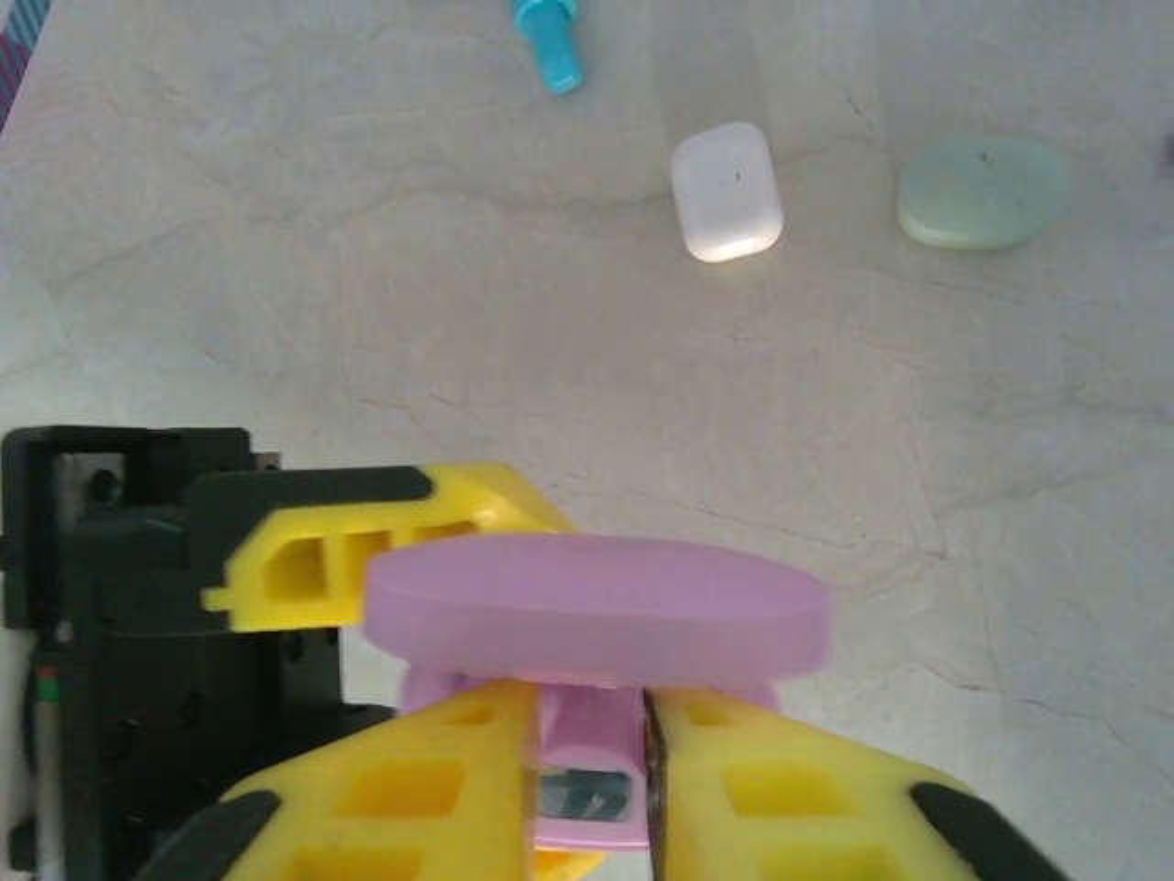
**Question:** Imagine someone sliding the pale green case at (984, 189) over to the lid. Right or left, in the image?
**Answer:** left

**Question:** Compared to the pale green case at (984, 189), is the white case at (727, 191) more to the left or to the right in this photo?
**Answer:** left

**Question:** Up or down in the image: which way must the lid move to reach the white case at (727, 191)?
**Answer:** up

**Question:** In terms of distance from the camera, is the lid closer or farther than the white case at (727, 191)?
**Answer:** closer

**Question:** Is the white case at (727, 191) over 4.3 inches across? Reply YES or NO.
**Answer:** NO

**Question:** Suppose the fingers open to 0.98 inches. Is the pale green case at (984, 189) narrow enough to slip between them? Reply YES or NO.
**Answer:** NO

